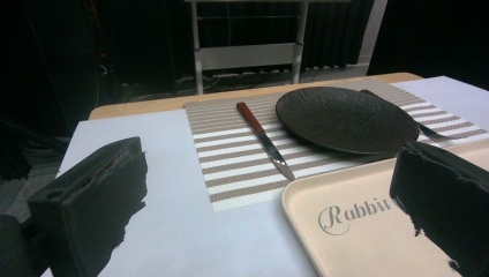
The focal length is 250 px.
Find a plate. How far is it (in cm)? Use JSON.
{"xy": [344, 119], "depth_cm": 40.2}
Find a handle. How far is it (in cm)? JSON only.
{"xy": [247, 114], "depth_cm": 40.7}
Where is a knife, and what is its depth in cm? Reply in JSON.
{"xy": [276, 157], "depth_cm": 32.5}
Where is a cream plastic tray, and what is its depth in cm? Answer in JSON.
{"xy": [353, 229], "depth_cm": 23.5}
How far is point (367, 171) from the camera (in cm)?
29.6
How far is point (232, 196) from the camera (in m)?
0.271
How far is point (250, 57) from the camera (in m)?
1.827
